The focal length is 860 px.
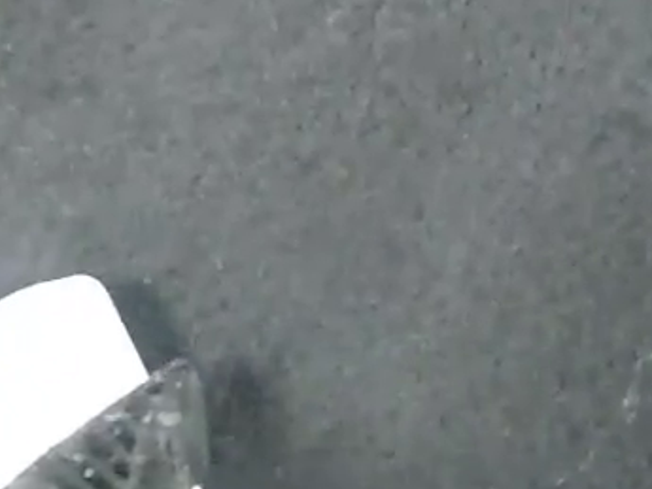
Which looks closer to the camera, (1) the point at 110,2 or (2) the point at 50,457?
(2) the point at 50,457

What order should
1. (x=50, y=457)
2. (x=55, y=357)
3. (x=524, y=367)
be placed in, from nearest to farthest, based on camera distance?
1. (x=50, y=457)
2. (x=55, y=357)
3. (x=524, y=367)

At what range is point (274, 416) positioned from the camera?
13.4cm

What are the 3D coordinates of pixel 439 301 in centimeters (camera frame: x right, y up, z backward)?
(1.8, -0.9, -13.9)

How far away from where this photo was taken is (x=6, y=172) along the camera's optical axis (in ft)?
0.402

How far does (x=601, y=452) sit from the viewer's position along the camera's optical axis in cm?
14.7

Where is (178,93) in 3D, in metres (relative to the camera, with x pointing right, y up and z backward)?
(-0.022, 0.023, -0.128)

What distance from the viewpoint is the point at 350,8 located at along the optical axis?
0.438ft

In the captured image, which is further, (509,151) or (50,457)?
(509,151)

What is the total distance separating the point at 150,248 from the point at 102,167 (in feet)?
0.046

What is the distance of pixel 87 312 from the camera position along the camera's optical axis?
0.125m

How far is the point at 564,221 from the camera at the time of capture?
5.65 inches

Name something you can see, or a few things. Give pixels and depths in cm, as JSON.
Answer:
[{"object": "white block", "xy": [4, 391], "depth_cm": 11.8}]

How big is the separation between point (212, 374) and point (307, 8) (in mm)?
58

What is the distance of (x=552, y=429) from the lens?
14.5 cm

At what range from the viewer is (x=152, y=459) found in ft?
0.336

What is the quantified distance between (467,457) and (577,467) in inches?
0.77

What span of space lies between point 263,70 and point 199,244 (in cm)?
2.8
